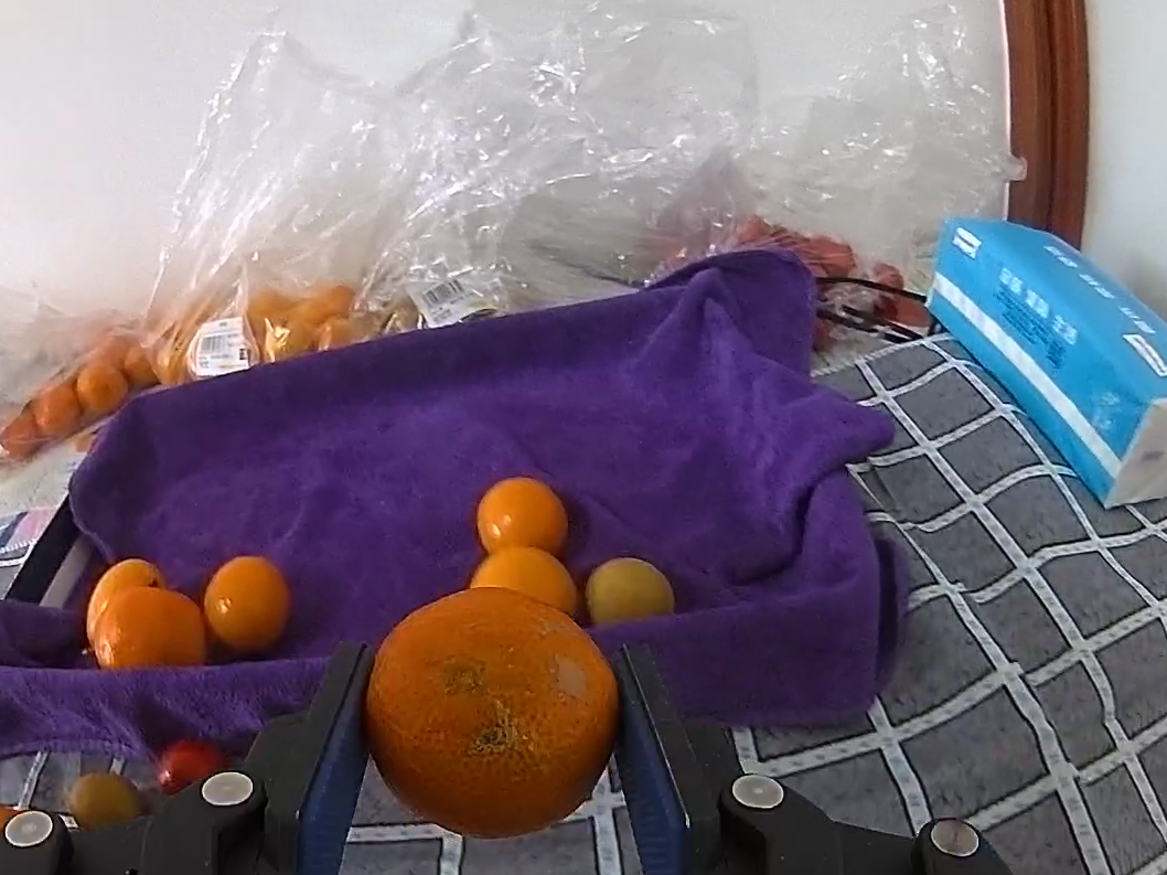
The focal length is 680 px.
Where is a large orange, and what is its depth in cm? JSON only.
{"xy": [494, 701], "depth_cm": 9.5}
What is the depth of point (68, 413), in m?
0.433
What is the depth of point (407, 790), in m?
0.096
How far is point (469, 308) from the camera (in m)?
0.360
